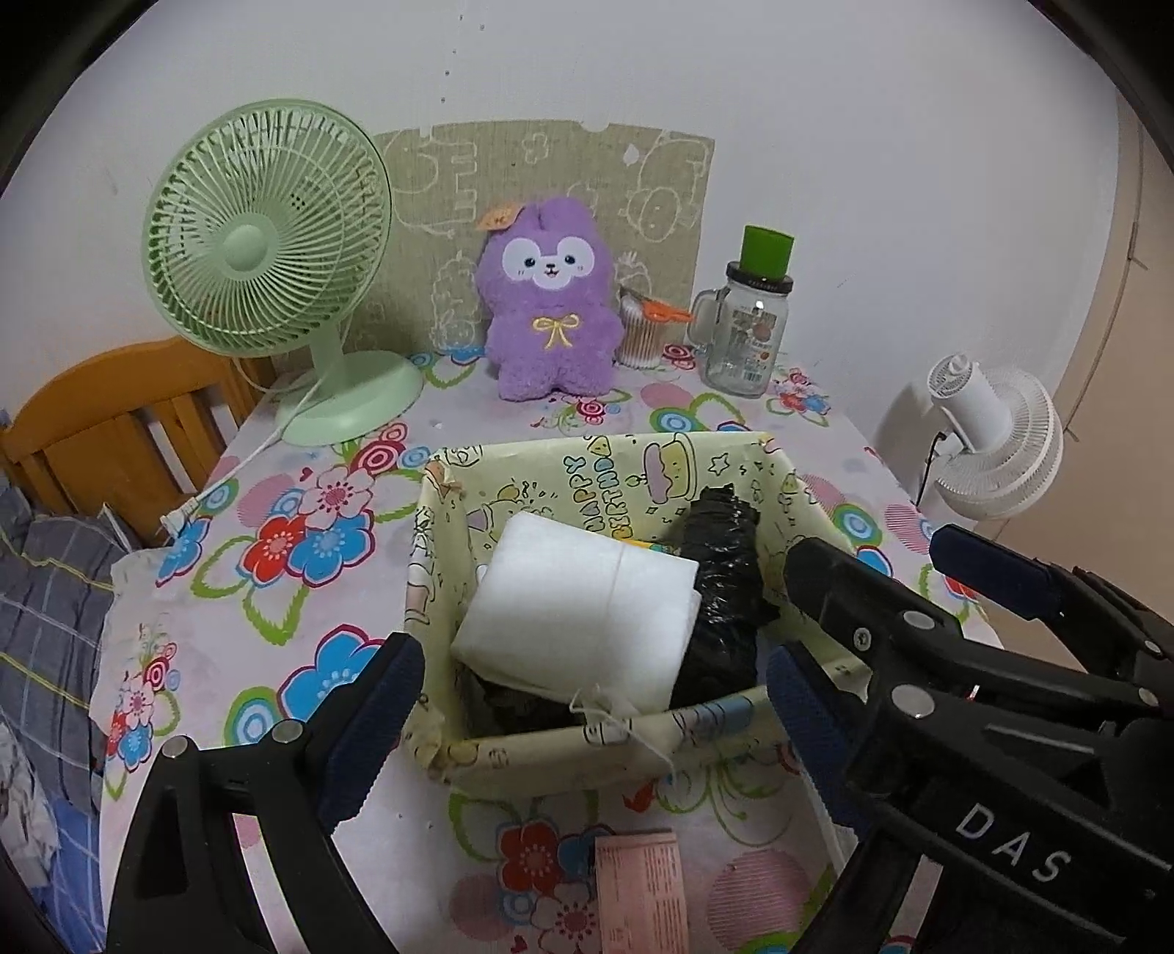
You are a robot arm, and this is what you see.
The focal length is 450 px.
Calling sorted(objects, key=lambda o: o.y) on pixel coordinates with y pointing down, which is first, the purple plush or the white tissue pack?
the purple plush

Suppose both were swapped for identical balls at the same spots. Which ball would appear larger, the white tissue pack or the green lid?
the white tissue pack

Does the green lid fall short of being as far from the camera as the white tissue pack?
no

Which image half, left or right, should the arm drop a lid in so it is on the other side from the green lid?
left

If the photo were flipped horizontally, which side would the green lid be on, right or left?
left

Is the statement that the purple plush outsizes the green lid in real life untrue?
no

